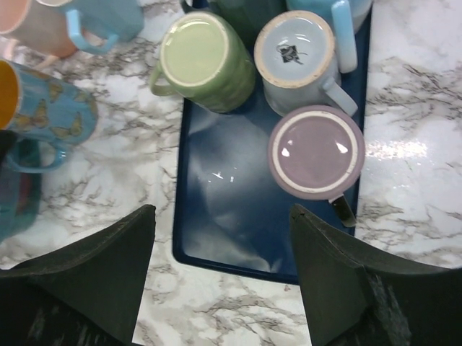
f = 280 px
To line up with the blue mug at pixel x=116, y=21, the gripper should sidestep left.
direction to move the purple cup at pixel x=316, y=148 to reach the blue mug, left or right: left
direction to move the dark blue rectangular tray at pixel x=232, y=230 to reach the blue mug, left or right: left
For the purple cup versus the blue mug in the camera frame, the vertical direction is down.
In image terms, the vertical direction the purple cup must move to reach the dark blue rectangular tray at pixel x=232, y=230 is down.
